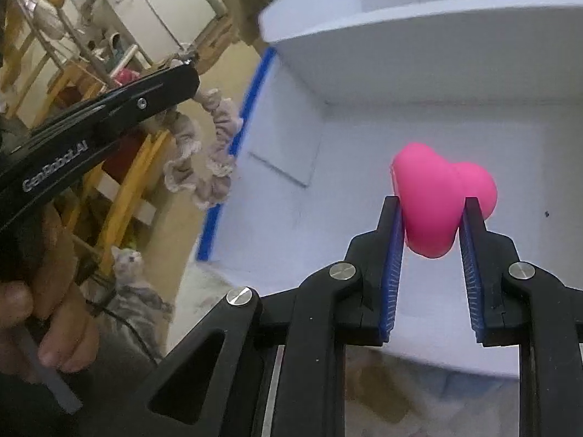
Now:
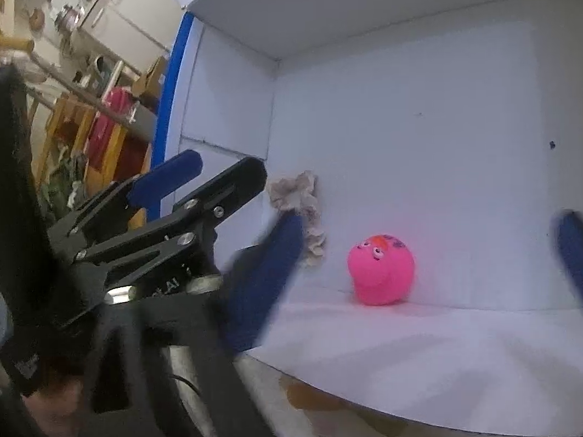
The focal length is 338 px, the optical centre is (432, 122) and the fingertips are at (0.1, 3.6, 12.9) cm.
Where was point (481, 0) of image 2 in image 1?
[509, 100]
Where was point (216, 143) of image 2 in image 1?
[274, 164]
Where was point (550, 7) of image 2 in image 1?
[561, 115]
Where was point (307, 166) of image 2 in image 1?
[347, 199]
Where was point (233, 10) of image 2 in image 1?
[311, 59]
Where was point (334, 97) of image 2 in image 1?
[379, 150]
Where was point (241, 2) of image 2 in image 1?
[322, 55]
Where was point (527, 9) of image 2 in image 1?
[543, 115]
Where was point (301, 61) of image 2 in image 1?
[351, 113]
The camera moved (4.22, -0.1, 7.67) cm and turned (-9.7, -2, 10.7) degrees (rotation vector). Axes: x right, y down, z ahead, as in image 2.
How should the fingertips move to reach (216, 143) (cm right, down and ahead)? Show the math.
In image 1: (274, 164)
Lens distortion: too large to triangulate
Depth by eye ≈ 24.7 cm
Right of the camera ≈ -18.6 cm
Down from the camera ≈ 1.8 cm
From the fingertips = (right, down, depth) − fingertips = (-18.6, 1.8, 24.7) − (0.1, 3.6, 12.9) = (-18.7, -1.8, 11.8) cm
Between the fingers? no
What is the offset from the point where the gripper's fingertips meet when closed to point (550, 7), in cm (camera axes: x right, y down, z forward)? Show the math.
In image 1: (561, 115)
Lens distortion: too large to triangulate
Depth by eye ≈ 21.9 cm
Right of the camera ≈ 8.4 cm
Down from the camera ≈ -8.1 cm
From the fingertips = (right, down, depth) − fingertips = (8.4, -8.1, 21.9) − (0.1, 3.6, 12.9) = (8.3, -11.7, 9.0) cm
Between the fingers? no
